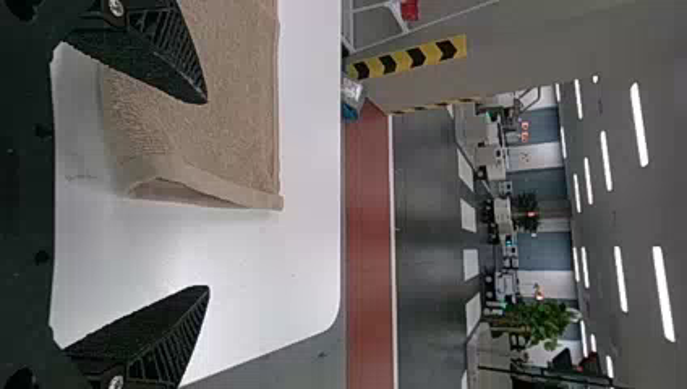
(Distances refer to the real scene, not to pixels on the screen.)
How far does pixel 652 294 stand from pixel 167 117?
7.157 metres

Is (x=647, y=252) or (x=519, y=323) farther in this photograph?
(x=519, y=323)

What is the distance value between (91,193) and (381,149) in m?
2.901

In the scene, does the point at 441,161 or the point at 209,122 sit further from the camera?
the point at 441,161

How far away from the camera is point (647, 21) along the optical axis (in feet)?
6.046

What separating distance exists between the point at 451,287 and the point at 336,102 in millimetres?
5189

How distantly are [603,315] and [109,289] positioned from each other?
11140mm

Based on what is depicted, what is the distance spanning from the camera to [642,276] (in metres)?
5.670

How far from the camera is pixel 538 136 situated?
42.326ft

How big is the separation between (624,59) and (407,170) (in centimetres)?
196.5

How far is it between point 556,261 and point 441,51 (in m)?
13.629

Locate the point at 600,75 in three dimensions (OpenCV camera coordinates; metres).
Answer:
(1.717, -0.804, 2.379)

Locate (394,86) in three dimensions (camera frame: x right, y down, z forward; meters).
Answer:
(0.328, -0.764, 2.525)

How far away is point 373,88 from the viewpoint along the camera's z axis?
256.5cm

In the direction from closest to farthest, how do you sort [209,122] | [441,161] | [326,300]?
[209,122] < [326,300] < [441,161]

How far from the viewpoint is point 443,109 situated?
5.687m

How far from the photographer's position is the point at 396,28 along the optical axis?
7.339 feet

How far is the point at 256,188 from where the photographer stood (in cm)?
32.6

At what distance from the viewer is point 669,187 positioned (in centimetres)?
439.5

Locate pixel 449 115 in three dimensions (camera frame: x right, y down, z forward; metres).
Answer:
(1.767, -1.353, 6.160)

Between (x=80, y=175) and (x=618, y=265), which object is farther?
(x=618, y=265)

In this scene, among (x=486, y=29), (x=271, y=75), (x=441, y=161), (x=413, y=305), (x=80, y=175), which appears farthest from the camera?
(x=441, y=161)

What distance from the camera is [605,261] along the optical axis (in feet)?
27.021
